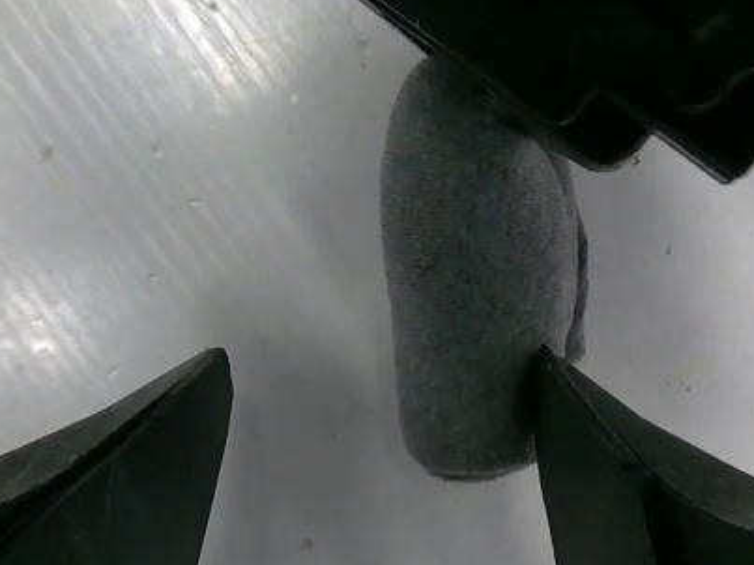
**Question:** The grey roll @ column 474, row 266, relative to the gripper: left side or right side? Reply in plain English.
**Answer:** To line up with the grey roll @ column 474, row 266, the gripper must shift right.

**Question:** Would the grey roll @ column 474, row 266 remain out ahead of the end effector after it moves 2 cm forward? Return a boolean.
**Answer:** false

